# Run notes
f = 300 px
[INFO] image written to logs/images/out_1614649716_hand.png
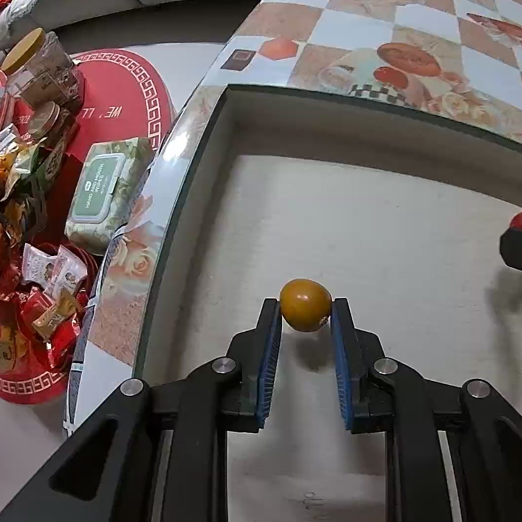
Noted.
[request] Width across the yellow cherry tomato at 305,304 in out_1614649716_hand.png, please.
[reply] 2.0 cm.
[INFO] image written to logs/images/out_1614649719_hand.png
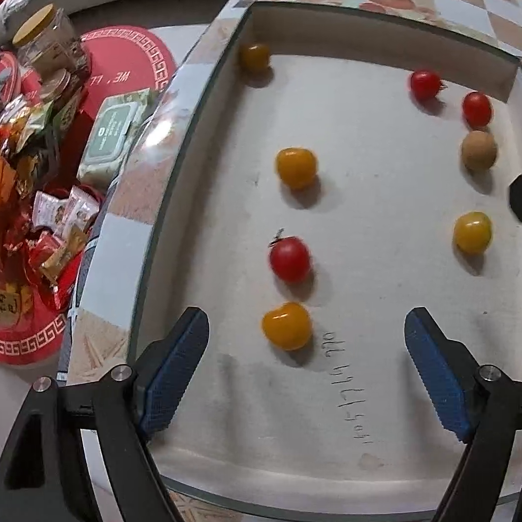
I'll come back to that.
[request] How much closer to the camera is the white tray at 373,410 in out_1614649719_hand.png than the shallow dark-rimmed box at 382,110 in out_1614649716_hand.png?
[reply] 2.3 cm.
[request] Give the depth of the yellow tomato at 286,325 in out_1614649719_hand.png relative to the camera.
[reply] 12.4 cm.
